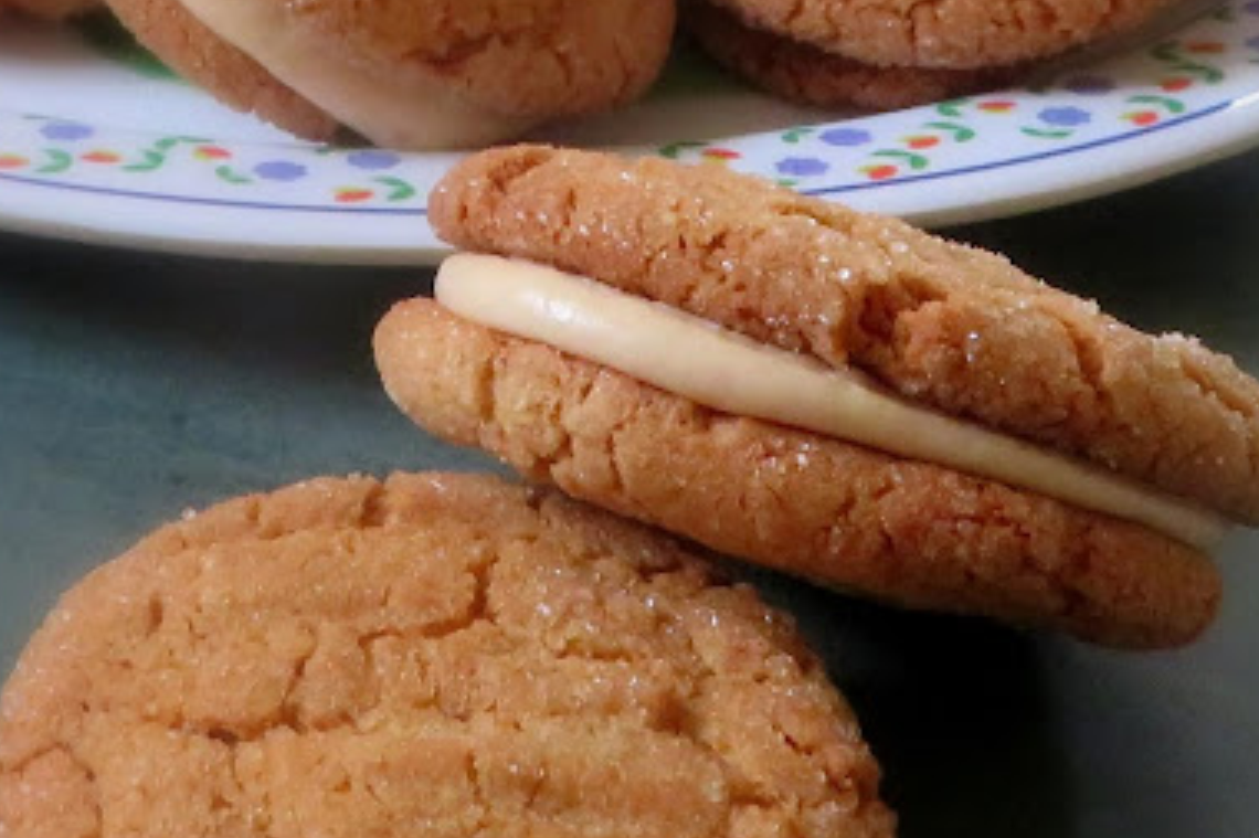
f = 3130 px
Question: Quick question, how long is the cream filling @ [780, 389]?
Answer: Around 0.059 meters

